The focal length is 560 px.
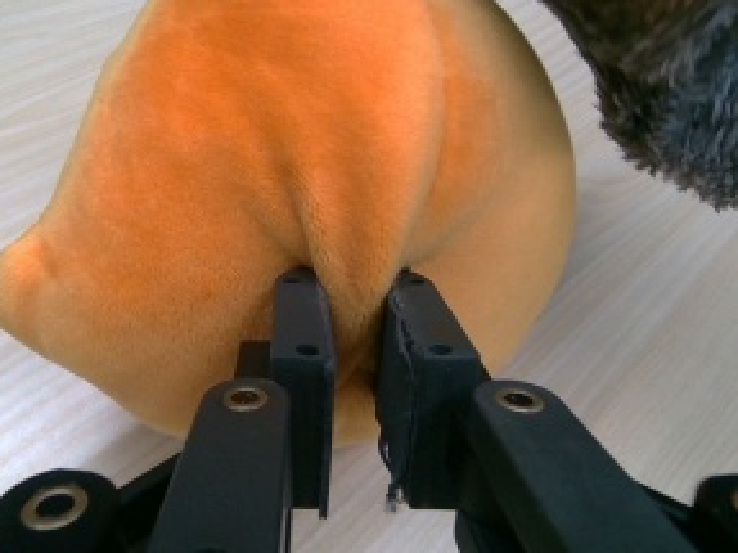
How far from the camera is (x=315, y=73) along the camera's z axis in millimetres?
91

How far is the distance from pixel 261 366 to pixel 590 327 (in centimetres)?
17.6

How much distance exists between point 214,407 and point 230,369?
0.040 metres

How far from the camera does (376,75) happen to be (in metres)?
0.094

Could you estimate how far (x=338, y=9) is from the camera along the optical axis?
0.092 meters

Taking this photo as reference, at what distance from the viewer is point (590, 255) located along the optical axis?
10.02 inches

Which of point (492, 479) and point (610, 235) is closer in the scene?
point (492, 479)

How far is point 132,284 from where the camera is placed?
9.5 cm

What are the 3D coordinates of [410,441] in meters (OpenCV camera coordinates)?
(0.006, 0.024, 0.081)

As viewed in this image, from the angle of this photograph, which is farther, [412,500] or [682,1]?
[682,1]

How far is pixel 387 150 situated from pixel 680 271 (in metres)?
0.207

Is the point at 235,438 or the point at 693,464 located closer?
the point at 235,438

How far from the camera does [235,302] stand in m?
0.100

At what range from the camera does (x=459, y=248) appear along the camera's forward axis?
121 millimetres

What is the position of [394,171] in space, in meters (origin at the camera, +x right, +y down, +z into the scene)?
(0.004, -0.018, 0.096)

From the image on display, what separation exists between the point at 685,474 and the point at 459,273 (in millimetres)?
133

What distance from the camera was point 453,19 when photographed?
10.8 centimetres
